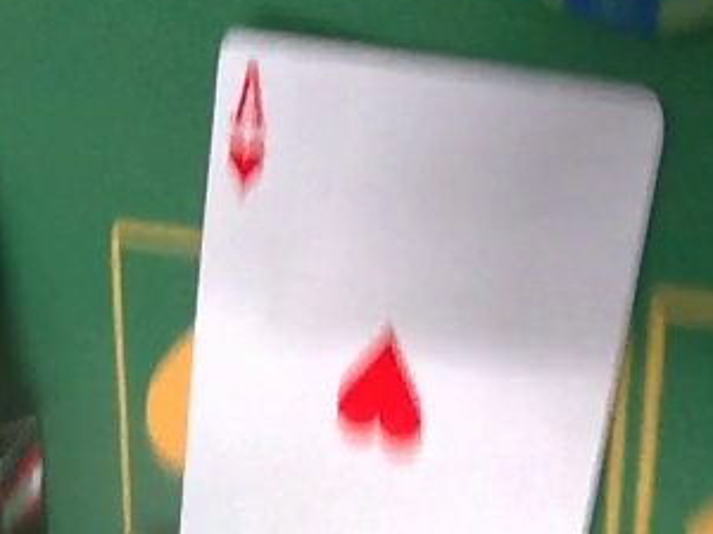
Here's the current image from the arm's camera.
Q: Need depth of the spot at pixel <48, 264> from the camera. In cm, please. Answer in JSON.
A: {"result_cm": 16.7}
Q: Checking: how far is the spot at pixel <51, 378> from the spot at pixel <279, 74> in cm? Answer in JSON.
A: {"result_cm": 7.5}
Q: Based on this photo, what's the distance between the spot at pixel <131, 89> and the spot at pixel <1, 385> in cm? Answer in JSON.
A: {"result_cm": 6.6}
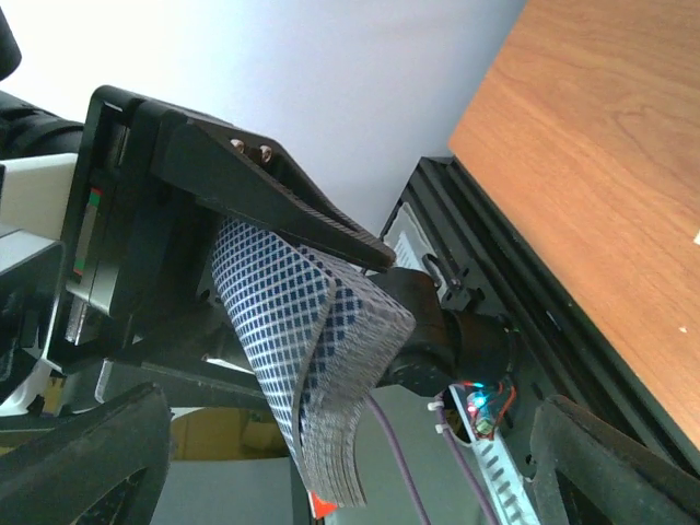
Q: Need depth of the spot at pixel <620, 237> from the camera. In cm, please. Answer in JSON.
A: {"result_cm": 29.8}
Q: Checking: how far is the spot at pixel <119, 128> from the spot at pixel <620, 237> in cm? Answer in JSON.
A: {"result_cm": 31.1}
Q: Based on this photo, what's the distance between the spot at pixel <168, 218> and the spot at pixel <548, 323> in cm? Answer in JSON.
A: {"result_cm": 32.2}
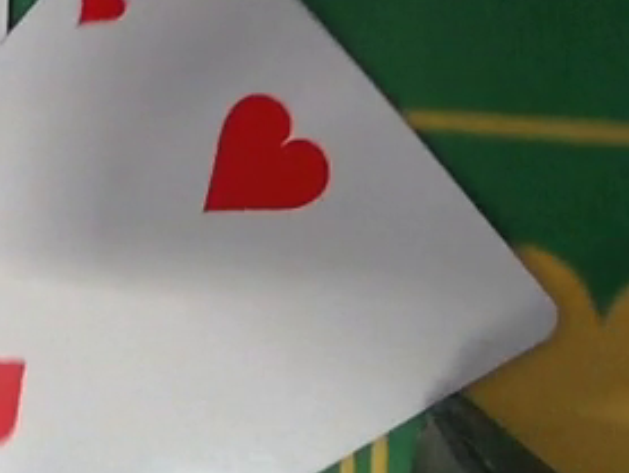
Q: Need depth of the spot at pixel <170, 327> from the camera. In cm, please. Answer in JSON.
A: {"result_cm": 10.7}
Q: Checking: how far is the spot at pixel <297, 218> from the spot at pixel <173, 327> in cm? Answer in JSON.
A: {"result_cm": 2.2}
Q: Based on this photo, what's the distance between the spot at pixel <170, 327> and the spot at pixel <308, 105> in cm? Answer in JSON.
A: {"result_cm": 3.3}
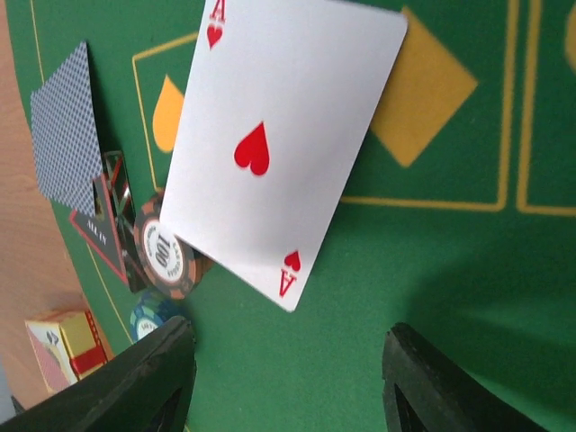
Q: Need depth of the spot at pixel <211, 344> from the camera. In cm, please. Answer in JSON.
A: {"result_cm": 15.9}
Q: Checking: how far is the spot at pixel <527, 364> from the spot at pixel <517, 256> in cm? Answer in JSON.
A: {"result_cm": 2.7}
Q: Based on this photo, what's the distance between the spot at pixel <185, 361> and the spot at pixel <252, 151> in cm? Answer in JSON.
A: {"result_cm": 6.2}
